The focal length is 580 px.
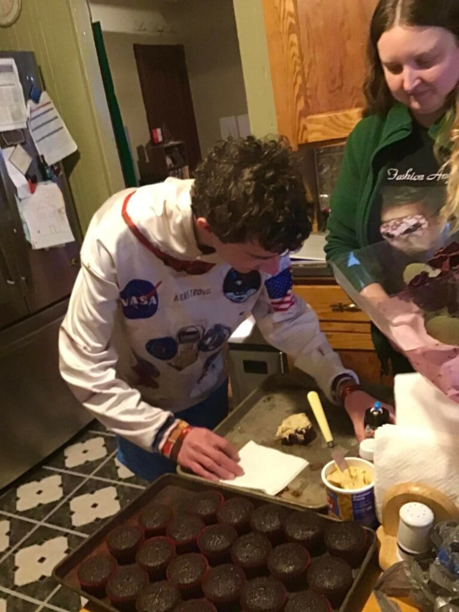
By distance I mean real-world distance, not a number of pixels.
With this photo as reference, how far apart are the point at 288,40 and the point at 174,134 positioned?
2355 mm

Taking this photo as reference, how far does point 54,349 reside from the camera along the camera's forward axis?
8.63ft

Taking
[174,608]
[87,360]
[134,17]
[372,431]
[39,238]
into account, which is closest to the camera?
[174,608]

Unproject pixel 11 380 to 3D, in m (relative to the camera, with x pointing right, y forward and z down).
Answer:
(-0.93, 2.44, 0.32)

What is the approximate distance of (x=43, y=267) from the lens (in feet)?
8.32

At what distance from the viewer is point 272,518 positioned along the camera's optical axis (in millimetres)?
853

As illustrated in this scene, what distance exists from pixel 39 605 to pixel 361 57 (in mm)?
2096

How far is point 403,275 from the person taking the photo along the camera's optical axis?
0.82 meters

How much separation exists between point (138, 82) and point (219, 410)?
124 inches

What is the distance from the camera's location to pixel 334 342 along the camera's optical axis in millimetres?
2180

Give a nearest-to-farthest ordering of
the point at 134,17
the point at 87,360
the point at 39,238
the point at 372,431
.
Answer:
1. the point at 372,431
2. the point at 87,360
3. the point at 39,238
4. the point at 134,17

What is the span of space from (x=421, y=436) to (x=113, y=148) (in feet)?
7.66

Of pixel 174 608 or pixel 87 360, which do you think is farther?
pixel 87 360

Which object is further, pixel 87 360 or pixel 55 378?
pixel 55 378

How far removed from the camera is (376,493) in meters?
0.80

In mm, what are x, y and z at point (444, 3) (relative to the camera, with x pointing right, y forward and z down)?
(383, 1025, -538)

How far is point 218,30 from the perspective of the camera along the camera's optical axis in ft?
13.7

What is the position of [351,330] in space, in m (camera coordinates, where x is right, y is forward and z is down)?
(0.45, 2.13, 0.09)

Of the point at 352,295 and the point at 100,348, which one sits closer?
the point at 352,295

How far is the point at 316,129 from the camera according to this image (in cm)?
207

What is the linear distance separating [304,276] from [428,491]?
4.70 ft

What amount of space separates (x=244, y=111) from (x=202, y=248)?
11.1 ft

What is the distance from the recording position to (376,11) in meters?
1.13
